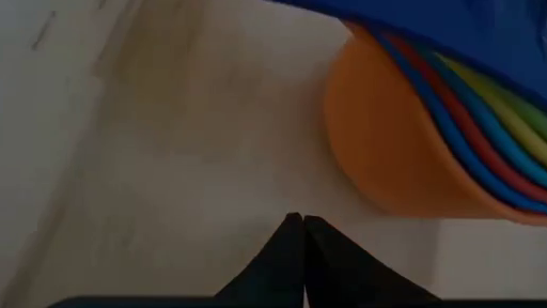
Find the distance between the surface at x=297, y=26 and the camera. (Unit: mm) Around 143 millimeters.
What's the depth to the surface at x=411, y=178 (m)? Around 0.096 meters.
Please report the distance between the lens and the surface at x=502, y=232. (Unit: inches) Around 6.4 inches.
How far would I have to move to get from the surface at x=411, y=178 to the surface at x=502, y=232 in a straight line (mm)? Around 103 millimeters.
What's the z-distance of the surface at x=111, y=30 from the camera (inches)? Around 4.5 inches.
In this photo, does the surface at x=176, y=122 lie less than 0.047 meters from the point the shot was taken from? No.
